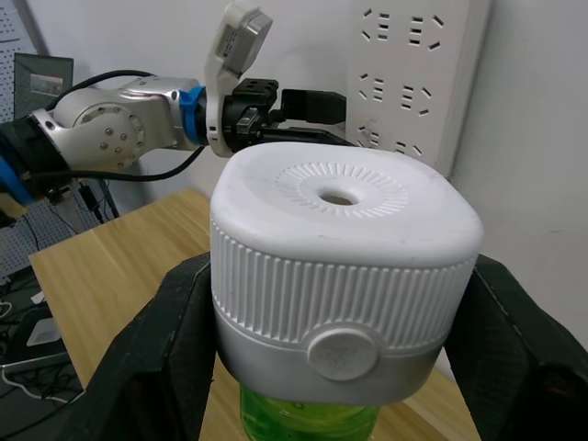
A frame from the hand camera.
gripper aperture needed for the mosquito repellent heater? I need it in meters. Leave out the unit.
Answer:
0.050
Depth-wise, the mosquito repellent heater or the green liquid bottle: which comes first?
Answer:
mosquito repellent heater
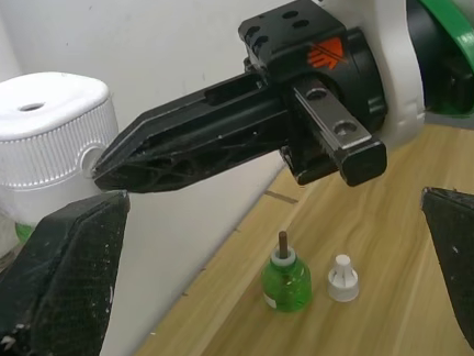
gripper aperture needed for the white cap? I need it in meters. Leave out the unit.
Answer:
0.027
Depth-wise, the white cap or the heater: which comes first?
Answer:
heater
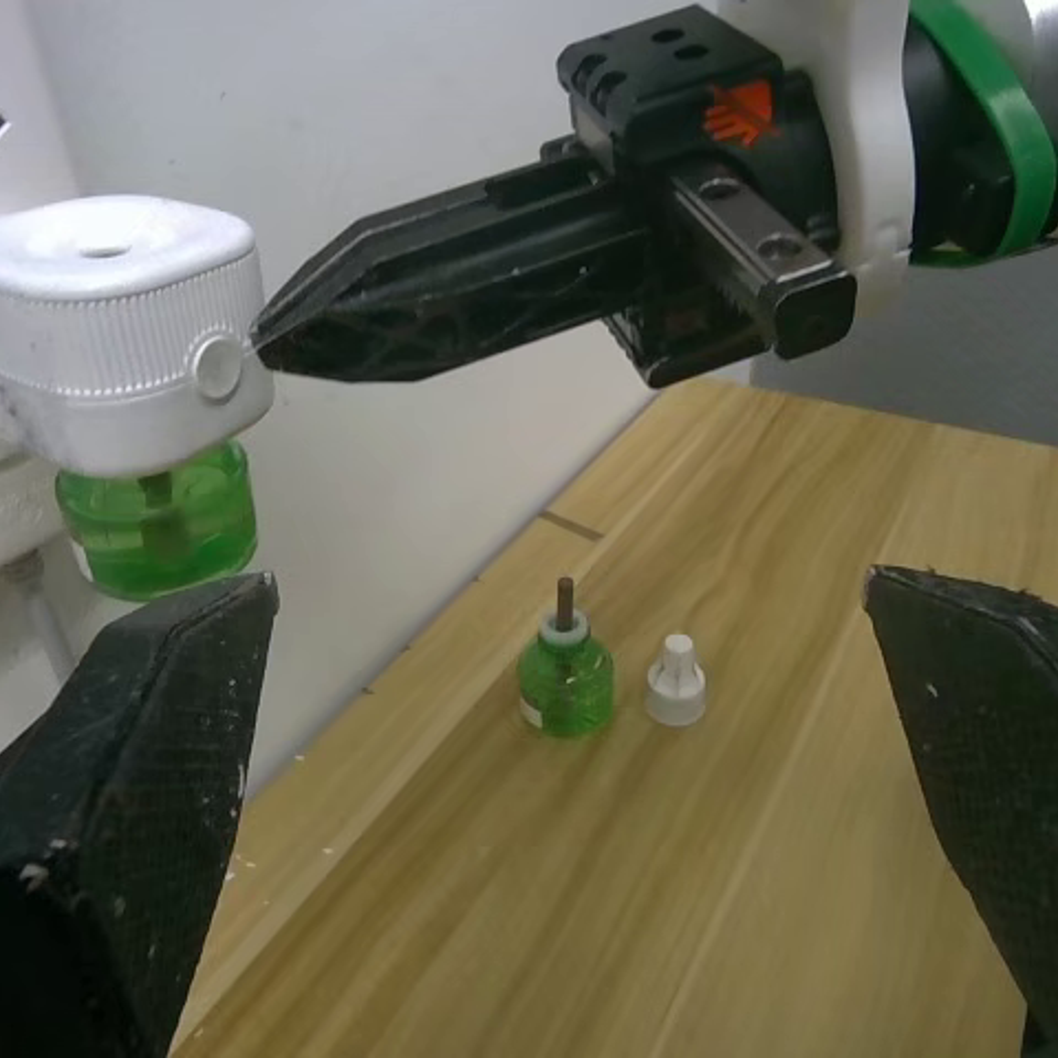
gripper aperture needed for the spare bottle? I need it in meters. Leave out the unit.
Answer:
0.043
